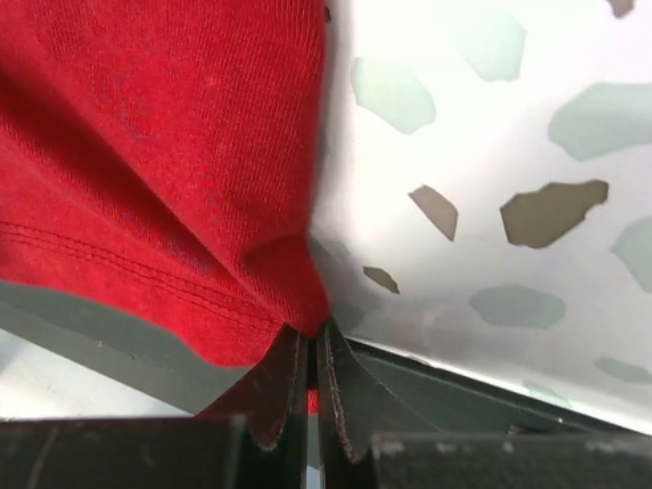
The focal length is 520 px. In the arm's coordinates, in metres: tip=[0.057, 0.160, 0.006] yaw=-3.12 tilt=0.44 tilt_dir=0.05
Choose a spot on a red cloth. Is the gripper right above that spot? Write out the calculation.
Red cloth: at (102, 101)
Going straight down, the gripper lands at: (314, 324)
Gap right in the image ≈ -0.047 m
Gap up in the image ≈ 0.063 m
Image right, in the arm's axes = (cos(yaw), sin(yaw)) = (cos(-3.12), sin(-3.12)) = (-1.000, -0.022)
Image up, in the arm's axes = (-sin(yaw), cos(yaw)) = (0.022, -1.000)
Move = gap right * image right + gap up * image up = -0.047 * (-1.000, -0.022) + 0.063 * (0.022, -1.000) = (0.048, -0.062) m
Goal = tip + move = (0.057, 0.160) + (0.048, -0.062) = (0.105, 0.098) m
Distance to move = sqrt(0.048^2 + (-0.062)^2) = 0.078 m
Lined up (within 0.02 m)? 0.078 >= 0.02, so no
